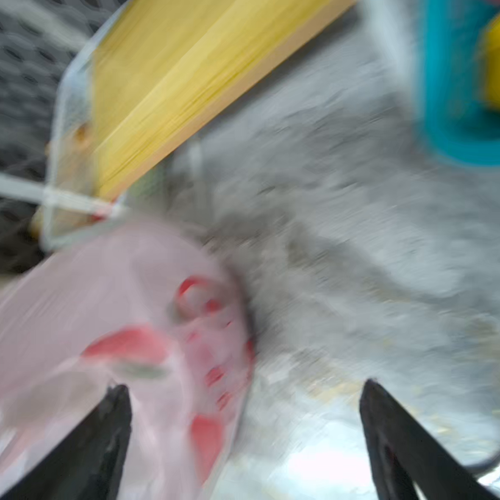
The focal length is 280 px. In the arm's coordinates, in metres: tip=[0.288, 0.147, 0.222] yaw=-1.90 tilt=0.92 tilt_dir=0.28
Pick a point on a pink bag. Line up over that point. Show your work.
Pink bag: at (127, 312)
Where the gripper would land: (383, 343)
Gap right in the image ≈ -0.155 m
Gap up in the image ≈ 0.028 m
Image right, in the arm's axes = (cos(yaw), sin(yaw)) = (cos(-1.90), sin(-1.90)) = (-0.323, -0.946)
Image up, in the arm's axes = (-sin(yaw), cos(yaw)) = (0.946, -0.323)
Move = gap right * image right + gap up * image up = -0.155 * (-0.323, -0.946) + 0.028 * (0.946, -0.323) = (0.077, 0.138) m
Target = tip + move = (0.288, 0.147) + (0.077, 0.138) = (0.365, 0.285) m
Distance to move = sqrt(0.077^2 + 0.138^2) = 0.158 m
Lined up already (within 0.02 m)? 0.158 >= 0.02, so no
